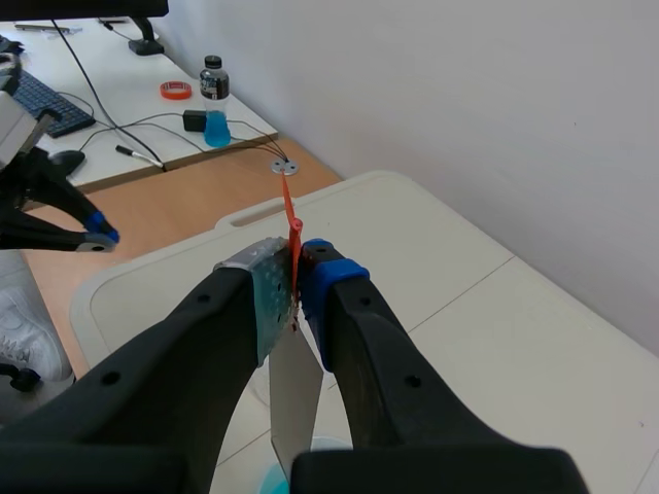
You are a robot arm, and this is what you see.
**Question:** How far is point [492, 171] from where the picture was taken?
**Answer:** 73.4 cm

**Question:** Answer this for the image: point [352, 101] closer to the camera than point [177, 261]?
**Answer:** no

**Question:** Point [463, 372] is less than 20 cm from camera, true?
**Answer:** no

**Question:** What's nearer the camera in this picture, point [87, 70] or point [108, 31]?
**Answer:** point [87, 70]

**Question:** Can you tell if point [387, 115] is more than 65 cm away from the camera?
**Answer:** yes

